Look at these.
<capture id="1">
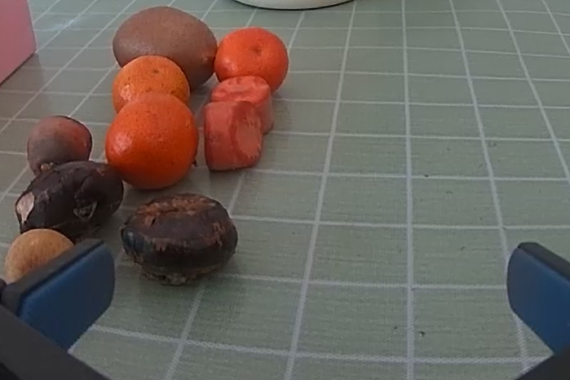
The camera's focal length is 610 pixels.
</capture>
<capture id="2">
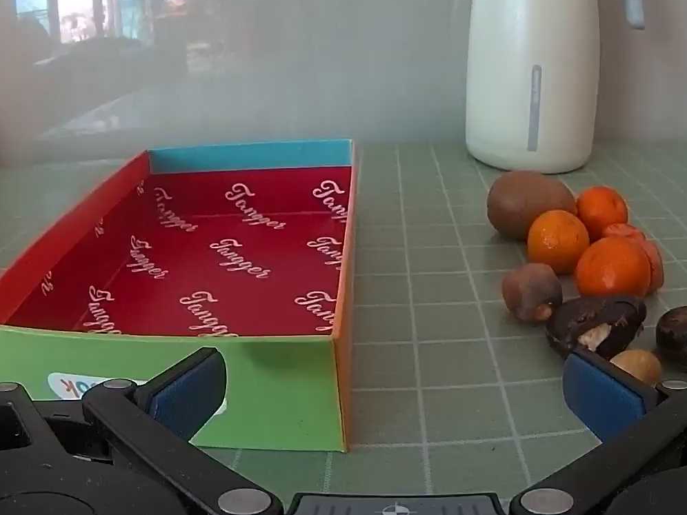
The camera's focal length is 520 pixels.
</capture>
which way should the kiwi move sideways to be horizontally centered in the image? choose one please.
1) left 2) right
1)
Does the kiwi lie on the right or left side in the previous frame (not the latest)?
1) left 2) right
1)
